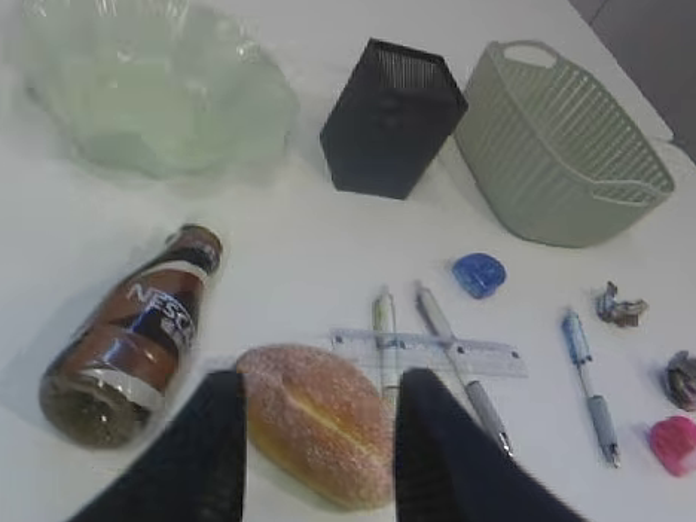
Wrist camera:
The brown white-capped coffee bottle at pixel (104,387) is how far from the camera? I'd estimate 356 millimeters.
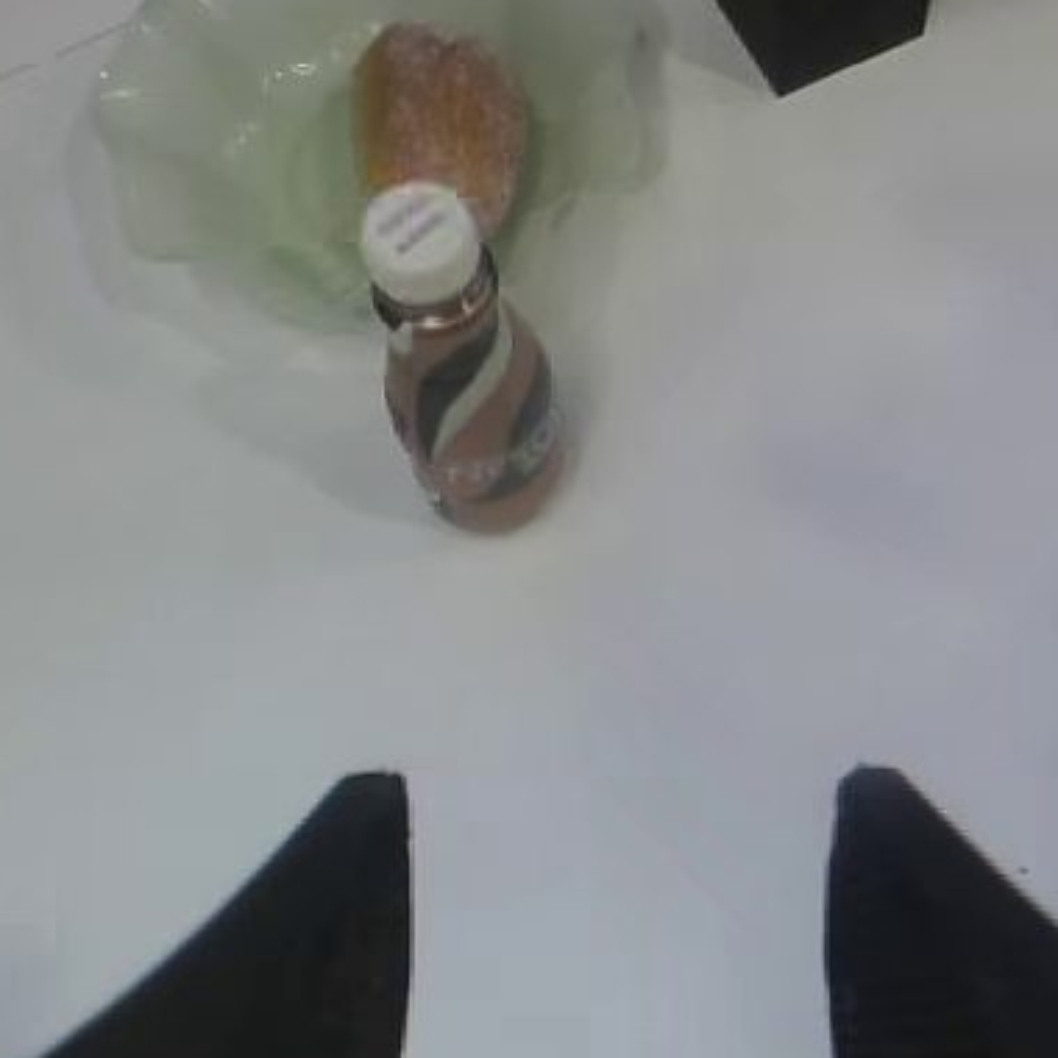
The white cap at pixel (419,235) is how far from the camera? I'd estimate 395 millimeters.
